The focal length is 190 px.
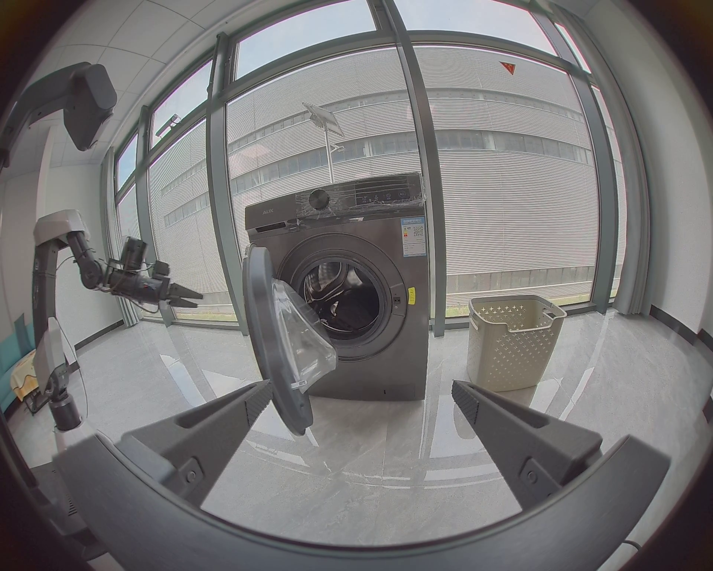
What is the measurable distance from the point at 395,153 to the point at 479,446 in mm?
1454

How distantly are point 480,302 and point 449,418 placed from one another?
0.511 m

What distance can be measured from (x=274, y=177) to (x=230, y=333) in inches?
53.65

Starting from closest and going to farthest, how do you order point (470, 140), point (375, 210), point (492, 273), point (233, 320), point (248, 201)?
point (375, 210) < point (470, 140) < point (492, 273) < point (248, 201) < point (233, 320)

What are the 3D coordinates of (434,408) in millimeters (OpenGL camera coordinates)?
(305, -494, -655)

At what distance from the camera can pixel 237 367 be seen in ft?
3.393

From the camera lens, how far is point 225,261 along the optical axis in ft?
4.191

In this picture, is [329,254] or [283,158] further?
[283,158]

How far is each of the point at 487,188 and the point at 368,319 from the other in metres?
1.012

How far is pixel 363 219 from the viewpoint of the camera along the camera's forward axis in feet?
1.734

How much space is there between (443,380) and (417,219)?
2.370ft

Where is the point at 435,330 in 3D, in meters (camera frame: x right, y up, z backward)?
(0.484, -0.290, -1.141)

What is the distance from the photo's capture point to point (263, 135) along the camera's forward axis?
43.50 inches

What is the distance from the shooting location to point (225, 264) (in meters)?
1.286

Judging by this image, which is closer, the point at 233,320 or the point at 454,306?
the point at 454,306

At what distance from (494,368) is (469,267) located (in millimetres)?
662

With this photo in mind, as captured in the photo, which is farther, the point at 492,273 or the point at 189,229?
the point at 189,229

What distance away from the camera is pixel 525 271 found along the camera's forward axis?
1039 millimetres

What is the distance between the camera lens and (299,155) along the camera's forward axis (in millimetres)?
1115

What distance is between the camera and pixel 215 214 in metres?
1.178

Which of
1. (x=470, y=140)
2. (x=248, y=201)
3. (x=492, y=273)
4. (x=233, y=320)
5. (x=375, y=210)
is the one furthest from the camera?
(x=233, y=320)

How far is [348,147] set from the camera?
1054 mm

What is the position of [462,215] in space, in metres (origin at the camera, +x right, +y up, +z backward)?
(0.611, 0.399, -1.009)
